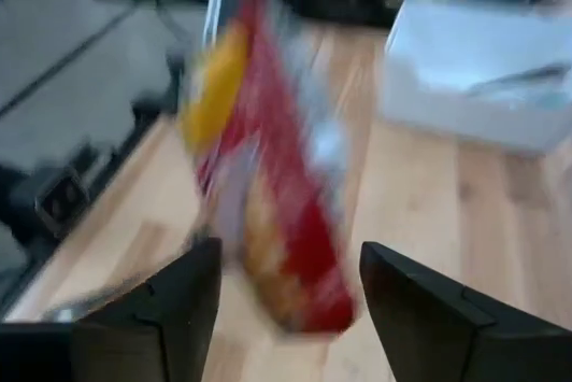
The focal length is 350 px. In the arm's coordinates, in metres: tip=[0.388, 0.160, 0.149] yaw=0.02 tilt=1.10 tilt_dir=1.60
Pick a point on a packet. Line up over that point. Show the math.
Packet: at (271, 184)
Spot straight below the gripper: (294, 255)
Gap right in the image ≈ -0.007 m
Gap up in the image ≈ 0.007 m
Image right, in the arm's axes = (cos(yaw), sin(yaw)) = (cos(0.02), sin(0.02)) = (1.000, 0.020)
Image up, in the arm's axes = (-sin(yaw), cos(yaw)) = (-0.020, 1.000)
Move = gap right × image right + gap up × image up = -0.007 × (1.000, 0.020) + 0.007 × (-0.020, 1.000) = (-0.007, 0.007) m
Target = tip + move = (0.388, 0.160) + (-0.007, 0.007) = (0.381, 0.167) m
Distance to move = √((-0.007)² + 0.007²) = 0.010 m
Lined up before the move (within 0.02 m)? 0.010 < 0.02, so yes
